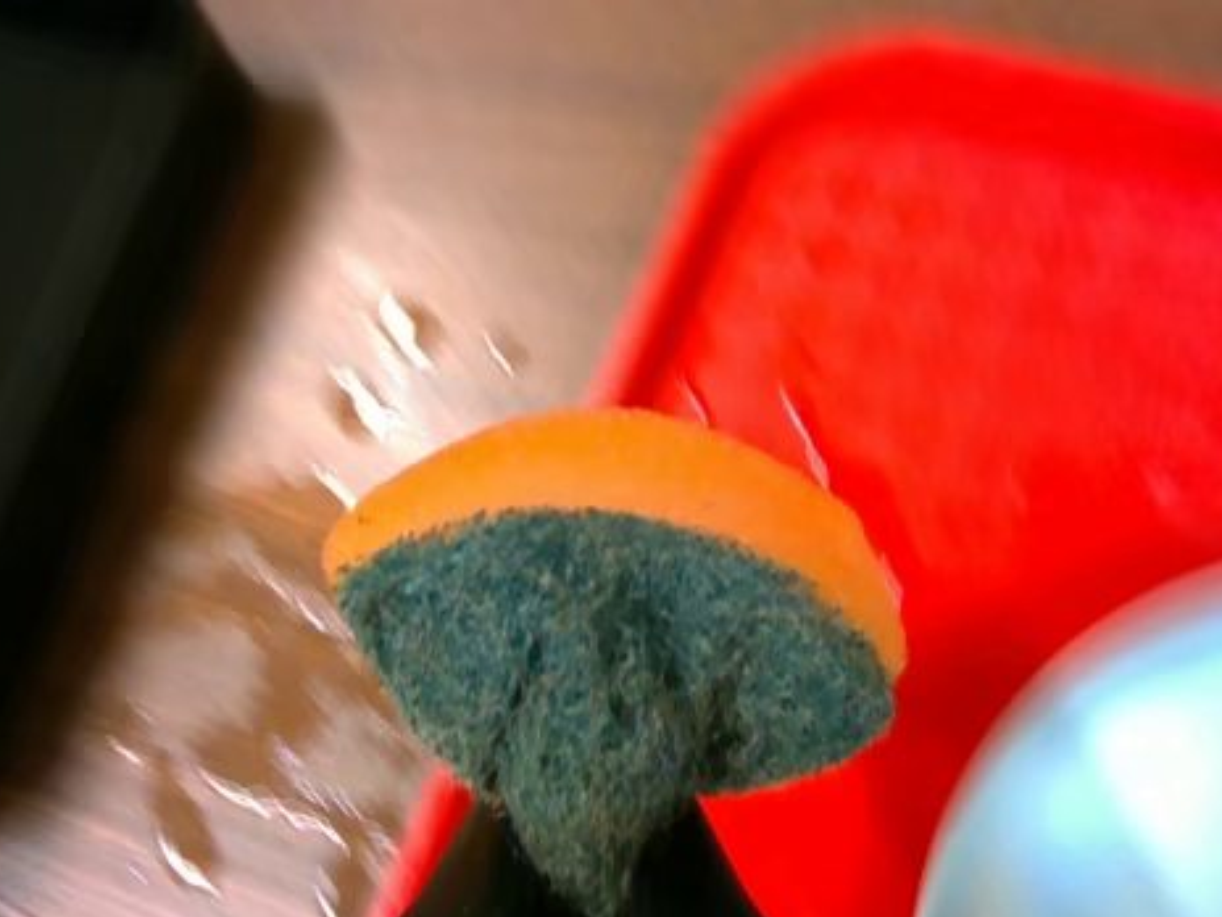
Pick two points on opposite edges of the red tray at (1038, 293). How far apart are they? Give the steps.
True size: about 14.7 cm
Opposite edges: (754, 102), (1142, 588)
Size in the image = sqrt((1142 - 754)^2 + (588 - 102)^2) = 622 px
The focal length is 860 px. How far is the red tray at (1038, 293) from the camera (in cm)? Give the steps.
Depth = focal length * true size / size in the image = 860 * 14.7 / 622 = 20.3 cm
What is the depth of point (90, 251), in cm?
21.7
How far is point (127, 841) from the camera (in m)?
0.229
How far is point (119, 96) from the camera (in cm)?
27.3
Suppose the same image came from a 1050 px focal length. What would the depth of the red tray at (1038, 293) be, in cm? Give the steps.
Depth = focal length * true size / size in the image = 1050 * 14.7 / 622 = 24.8 cm
